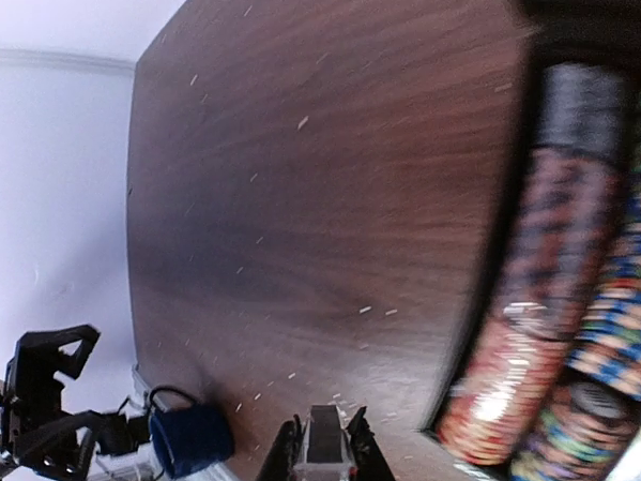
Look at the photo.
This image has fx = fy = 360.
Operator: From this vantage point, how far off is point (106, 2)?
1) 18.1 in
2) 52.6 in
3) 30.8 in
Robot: 1
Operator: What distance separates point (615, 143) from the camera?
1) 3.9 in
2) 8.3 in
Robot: 1
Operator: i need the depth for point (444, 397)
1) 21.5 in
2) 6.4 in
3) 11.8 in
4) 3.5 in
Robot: 2
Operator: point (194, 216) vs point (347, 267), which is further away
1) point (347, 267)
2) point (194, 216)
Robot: 2
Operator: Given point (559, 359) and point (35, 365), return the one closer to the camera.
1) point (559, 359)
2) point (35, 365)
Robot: 1
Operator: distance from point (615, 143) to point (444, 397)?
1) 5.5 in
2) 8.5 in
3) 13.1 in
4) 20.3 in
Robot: 1
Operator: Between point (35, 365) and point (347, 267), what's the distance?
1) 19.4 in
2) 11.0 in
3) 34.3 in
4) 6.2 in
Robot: 2
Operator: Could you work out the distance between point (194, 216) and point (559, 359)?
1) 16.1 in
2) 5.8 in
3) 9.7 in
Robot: 1
